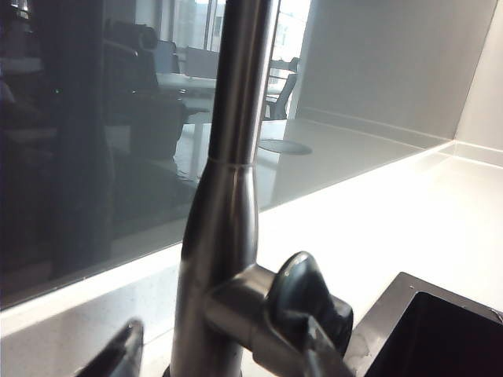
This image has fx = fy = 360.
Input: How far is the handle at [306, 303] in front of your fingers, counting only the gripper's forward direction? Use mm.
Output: 33mm
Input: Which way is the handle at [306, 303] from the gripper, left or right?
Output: Right
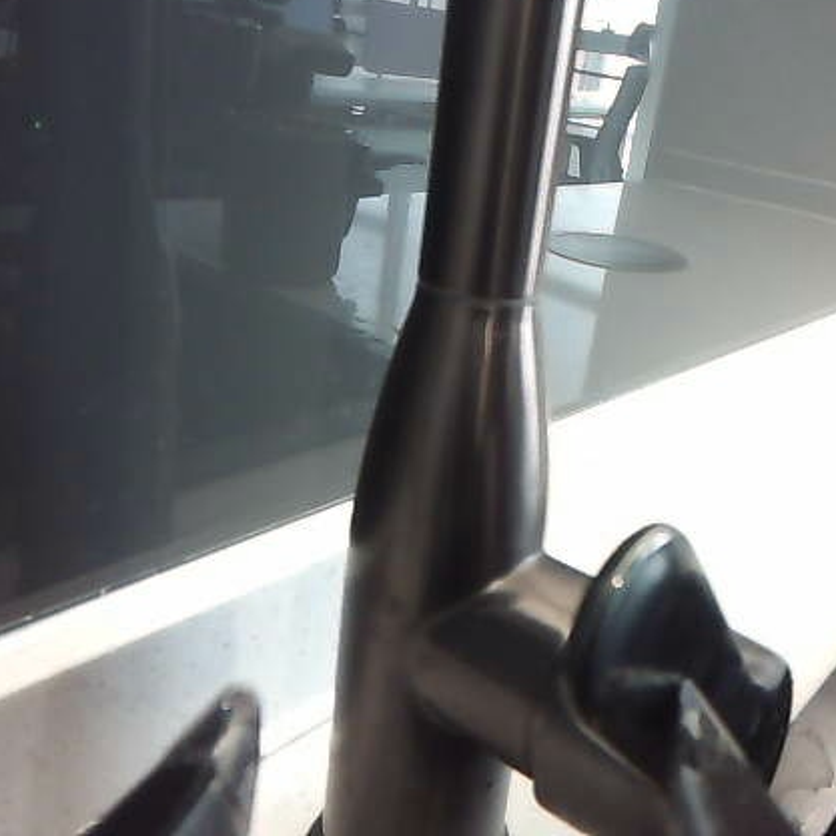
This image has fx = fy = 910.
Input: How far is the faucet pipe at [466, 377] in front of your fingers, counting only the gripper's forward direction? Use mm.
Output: 76mm
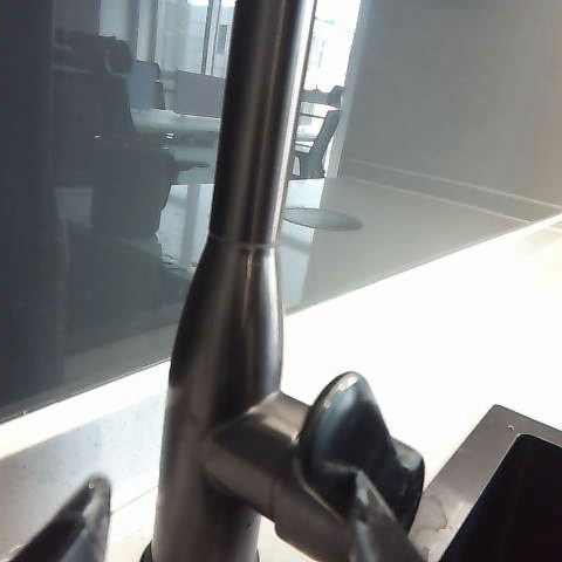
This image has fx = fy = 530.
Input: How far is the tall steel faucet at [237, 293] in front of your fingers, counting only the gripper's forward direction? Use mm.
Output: 77mm
